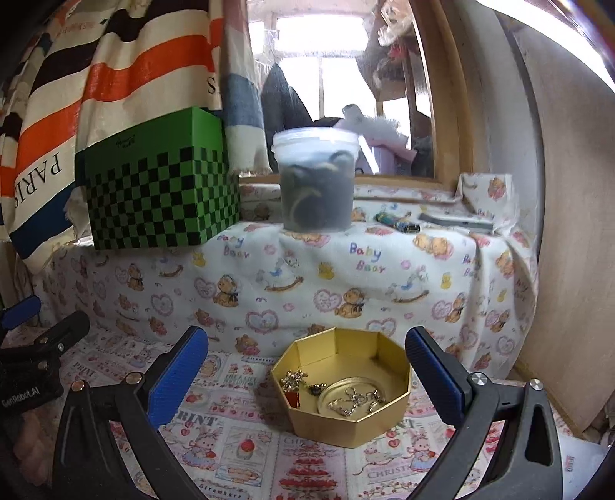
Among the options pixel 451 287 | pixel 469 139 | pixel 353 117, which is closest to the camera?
pixel 451 287

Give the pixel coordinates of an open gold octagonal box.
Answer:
(346, 419)

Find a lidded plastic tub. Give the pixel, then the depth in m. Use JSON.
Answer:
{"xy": [316, 177], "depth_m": 0.214}

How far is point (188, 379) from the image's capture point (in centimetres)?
8.1

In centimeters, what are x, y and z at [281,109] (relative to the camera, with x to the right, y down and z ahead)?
(-6.5, -36.7, 49.4)

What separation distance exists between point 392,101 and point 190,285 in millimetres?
1541

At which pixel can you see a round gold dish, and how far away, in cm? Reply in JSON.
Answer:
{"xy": [354, 398], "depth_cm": 18.6}

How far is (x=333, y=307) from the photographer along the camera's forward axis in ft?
0.778

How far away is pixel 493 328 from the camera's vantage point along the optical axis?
238mm

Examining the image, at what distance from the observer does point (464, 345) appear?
0.228 m

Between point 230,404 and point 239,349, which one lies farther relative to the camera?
point 239,349

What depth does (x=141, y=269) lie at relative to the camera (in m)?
0.231

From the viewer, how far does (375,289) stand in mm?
224

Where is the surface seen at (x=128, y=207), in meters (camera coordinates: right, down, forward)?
(-0.185, -0.054, 0.187)

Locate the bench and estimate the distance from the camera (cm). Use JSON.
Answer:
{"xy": [238, 453], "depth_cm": 13.0}

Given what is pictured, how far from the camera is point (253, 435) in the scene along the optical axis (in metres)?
0.150

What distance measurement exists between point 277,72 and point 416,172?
49.3 centimetres

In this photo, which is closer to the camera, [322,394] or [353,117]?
[322,394]

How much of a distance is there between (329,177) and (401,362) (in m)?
0.189

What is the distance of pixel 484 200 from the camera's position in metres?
0.258

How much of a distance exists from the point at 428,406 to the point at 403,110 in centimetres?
153.2
